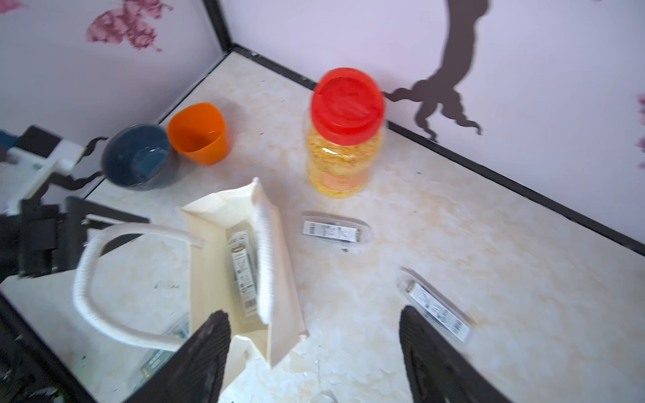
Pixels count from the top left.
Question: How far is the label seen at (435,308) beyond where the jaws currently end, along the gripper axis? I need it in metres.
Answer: The label seen at (435,308): 0.210 m.

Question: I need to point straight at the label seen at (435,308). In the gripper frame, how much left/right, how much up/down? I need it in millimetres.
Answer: Move the gripper 208 mm right and 252 mm down.

